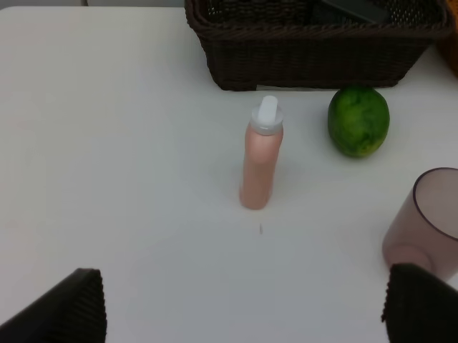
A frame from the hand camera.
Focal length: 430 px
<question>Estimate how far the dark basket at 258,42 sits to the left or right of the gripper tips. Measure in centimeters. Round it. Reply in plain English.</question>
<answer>Centering the tool tip on the dark basket at 258,42 calls for a sideways translation of 3 cm to the right.</answer>
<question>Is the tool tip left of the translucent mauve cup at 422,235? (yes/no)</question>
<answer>Yes</answer>
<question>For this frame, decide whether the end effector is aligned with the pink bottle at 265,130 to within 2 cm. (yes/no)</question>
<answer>No</answer>
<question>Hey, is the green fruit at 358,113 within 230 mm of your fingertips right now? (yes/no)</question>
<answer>No</answer>
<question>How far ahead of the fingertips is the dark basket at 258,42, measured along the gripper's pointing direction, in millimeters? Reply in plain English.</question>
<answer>Only counting the approach direction, the dark basket at 258,42 is forward of the fingertip plane by 384 mm.</answer>
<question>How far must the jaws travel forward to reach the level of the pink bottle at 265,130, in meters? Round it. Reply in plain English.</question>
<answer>Only counting the approach direction, the pink bottle at 265,130 is forward of the fingertip plane by 0.23 m.</answer>
